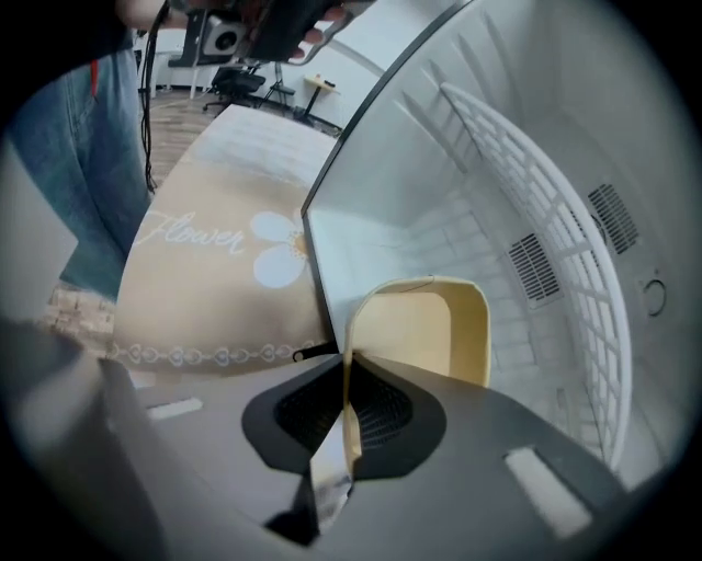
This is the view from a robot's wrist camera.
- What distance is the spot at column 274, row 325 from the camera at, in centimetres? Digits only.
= 18.9
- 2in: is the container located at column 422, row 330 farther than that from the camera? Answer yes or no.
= yes
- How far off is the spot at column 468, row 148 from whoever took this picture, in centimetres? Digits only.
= 16.5
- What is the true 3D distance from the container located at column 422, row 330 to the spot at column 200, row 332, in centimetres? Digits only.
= 23.1
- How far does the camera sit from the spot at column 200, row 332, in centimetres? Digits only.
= 14.0
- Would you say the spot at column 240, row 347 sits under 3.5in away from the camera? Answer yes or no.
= no
